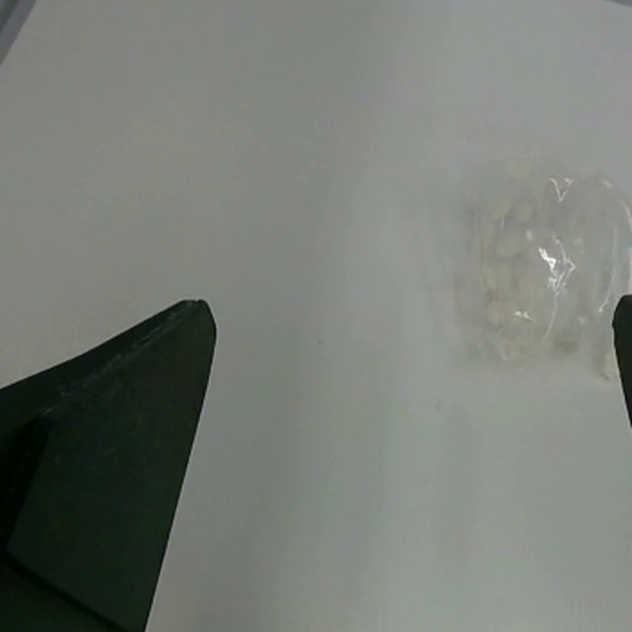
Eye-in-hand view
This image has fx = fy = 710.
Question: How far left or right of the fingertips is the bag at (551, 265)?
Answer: 104 mm right

